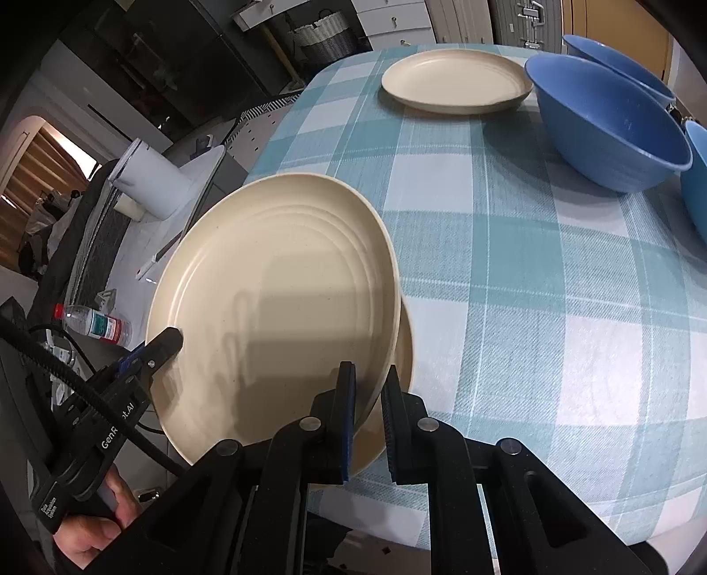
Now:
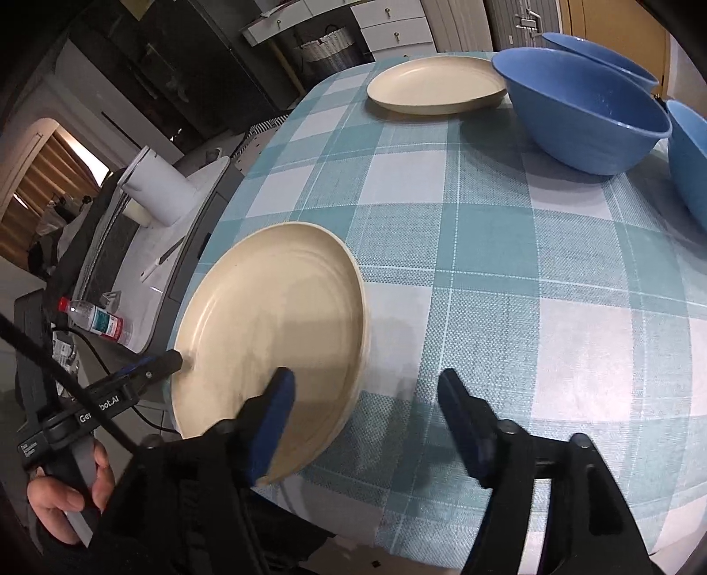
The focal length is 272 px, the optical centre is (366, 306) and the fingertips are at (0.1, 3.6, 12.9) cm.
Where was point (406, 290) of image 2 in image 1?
[443, 306]
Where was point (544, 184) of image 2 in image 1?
[568, 198]
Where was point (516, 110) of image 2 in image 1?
[544, 119]
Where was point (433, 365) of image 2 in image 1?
[471, 379]
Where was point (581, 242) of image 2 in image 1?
[602, 260]
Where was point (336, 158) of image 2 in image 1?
[353, 156]
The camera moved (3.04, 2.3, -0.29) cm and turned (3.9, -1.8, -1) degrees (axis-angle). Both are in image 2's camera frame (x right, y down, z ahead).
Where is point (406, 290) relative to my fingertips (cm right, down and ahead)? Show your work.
Same point in image 1: (443, 306)
Lens distortion: small
With the camera's turn undone = (443, 306) rotated by (-3.9, 1.8, 1) degrees = (452, 326)
Disparity in x = 452 - 406 = 46 px
Pixels from centre = 452 - 366 = 86 px
Depth = (focal length × move right - pixels from centre × move ahead) / disparity = (272 × 3.04 - 86 × (-0.29)) / 46 = (826.88 - (-24.94)) / 46 = 851.82 / 46 = 18.5 cm
Right of the camera = (x - centre x) × depth / focal length = (406 - 366) × 18.5 / 272 = 2.7 cm
Down from the camera = (y - centre y) × depth / focal length = (290 - 306) × 18.5 / 272 = -1.1 cm
Offset = (right, down, depth) - fingertips = (2.7, -1.1, 18.5) - (0.1, 3.6, 12.9) = (2.6, -4.7, 5.6) cm
Would closing now pinch that exact spot? no
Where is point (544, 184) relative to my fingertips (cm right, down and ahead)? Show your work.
Same point in image 1: (568, 198)
Lens distortion: large, but it mostly cancels out here
With the camera's turn undone = (568, 198) rotated by (-3.9, 1.8, 1) degrees = (578, 220)
Disparity in y = 220 - 184 = 36 px
Pixels from centre = 220 - 306 = -86 px
Depth = (focal length × move down - pixels from centre × move ahead) / disparity = (272 × 2.3 - (-86) × (-0.29)) / 36 = (625.6 - 24.94) / 36 = 600.66 / 36 = 16.7 cm
Right of the camera ≈ 14.3 cm
Down from the camera ≈ -9.7 cm
Offset = (right, down, depth) - fingertips = (14.3, -9.7, 16.7) - (0.1, 3.6, 12.9) = (14.2, -13.3, 3.8) cm
Would closing now pinch that exact spot? no
